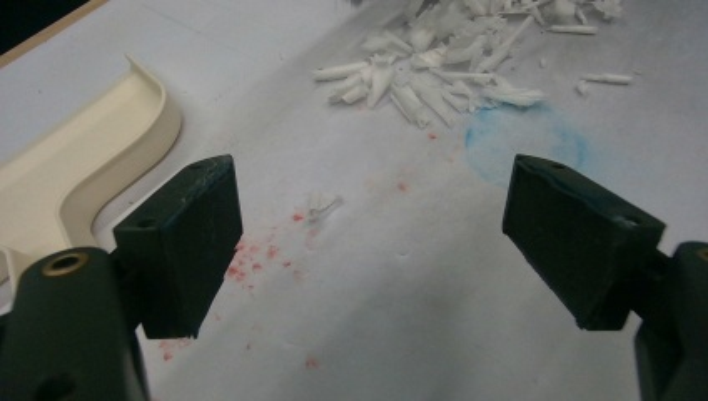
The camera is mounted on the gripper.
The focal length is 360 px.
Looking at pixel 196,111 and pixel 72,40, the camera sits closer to pixel 196,111.
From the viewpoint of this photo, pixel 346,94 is 18.5 cm away.
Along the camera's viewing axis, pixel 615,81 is 15.5 cm out.
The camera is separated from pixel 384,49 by 20.2 cm.
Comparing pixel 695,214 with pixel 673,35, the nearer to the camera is pixel 695,214.
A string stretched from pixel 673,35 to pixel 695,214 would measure 9.4 cm.
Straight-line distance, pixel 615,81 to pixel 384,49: 11.1 cm.
